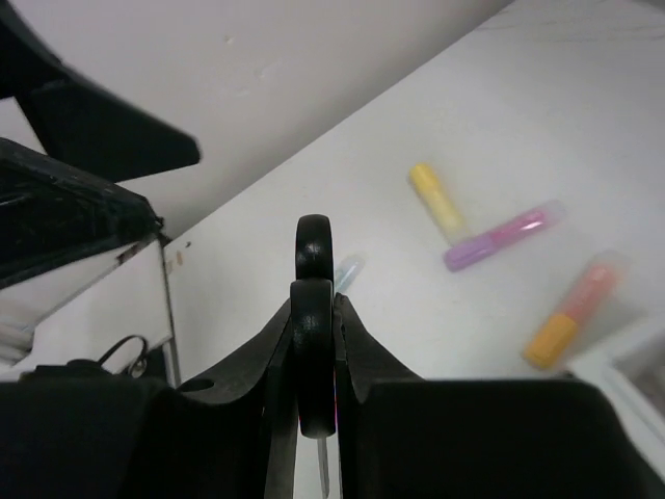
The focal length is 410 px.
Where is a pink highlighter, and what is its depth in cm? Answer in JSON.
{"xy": [481, 246], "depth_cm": 38.9}
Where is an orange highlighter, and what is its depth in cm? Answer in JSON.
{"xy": [608, 265], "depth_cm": 33.8}
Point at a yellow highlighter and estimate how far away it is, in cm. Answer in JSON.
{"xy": [426, 182], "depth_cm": 45.5}
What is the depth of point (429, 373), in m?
0.368
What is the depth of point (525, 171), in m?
0.426
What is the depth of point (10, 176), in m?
0.119
